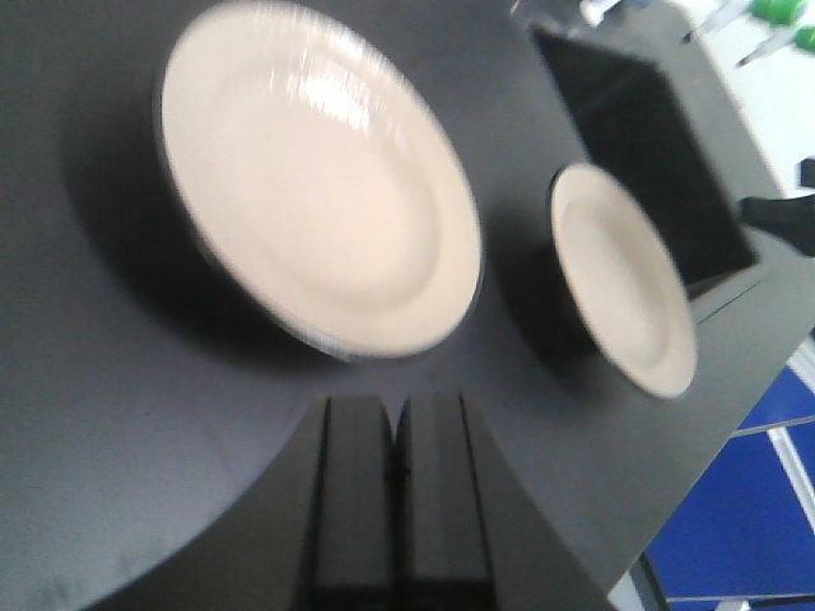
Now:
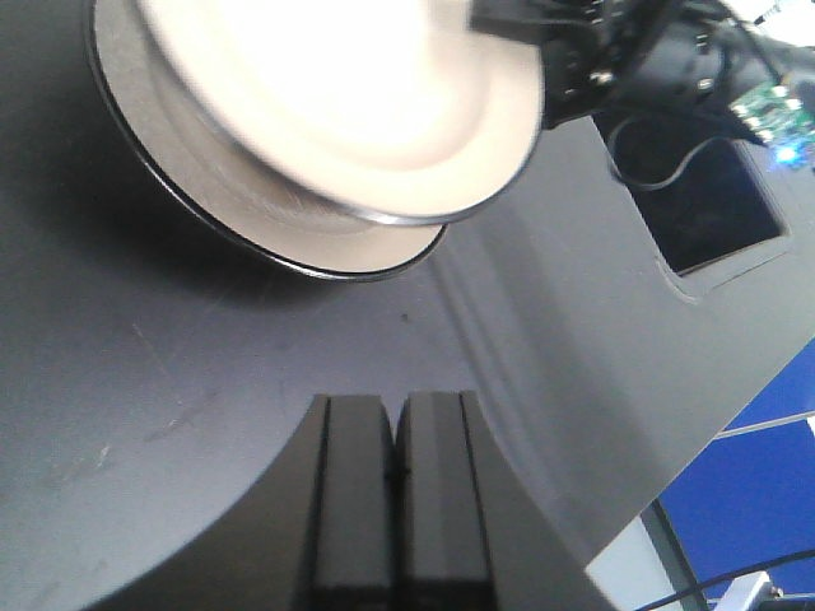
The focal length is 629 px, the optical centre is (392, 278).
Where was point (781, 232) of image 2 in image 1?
[754, 260]
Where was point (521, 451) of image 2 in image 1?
[537, 502]
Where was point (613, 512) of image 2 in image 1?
[618, 556]
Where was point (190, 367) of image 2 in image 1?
[241, 442]
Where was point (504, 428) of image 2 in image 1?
[522, 480]
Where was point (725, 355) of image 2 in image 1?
[710, 390]
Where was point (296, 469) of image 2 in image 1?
on the gripper
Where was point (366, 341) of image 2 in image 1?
[396, 402]
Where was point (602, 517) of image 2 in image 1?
[609, 562]
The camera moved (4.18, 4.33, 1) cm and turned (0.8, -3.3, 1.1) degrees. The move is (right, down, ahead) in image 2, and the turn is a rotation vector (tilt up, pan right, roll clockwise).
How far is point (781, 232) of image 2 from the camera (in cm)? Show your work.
Same point in image 1: (754, 260)
Lens distortion: small
With the camera's turn undone = (754, 260) rotated by (-0.8, 3.3, -1.1) degrees = (803, 261)
Parallax in y = 261 - 232 = 29 px
Pixels from centre = 261 - 278 = -17 px
Depth = (focal length × move down - pixels from centre × move ahead) / parallax = (629 × 4.33 - (-17) × 1) / 29 = (2723.57 - (-17)) / 29 = 2740.57 / 29 = 94.5 cm
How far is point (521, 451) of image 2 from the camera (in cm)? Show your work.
Same point in image 1: (537, 502)
Lens distortion: small
With the camera's turn undone = (537, 502) rotated by (-0.8, 3.3, -1.1) degrees = (581, 512)
Parallax in y = 512 - 451 = 61 px
Pixels from centre = 512 - 278 = 234 px
Depth = (focal length × move down - pixels from centre × move ahead) / parallax = (629 × 4.33 - 234 × 1) / 61 = (2723.57 - 234) / 61 = 2489.57 / 61 = 40.8 cm
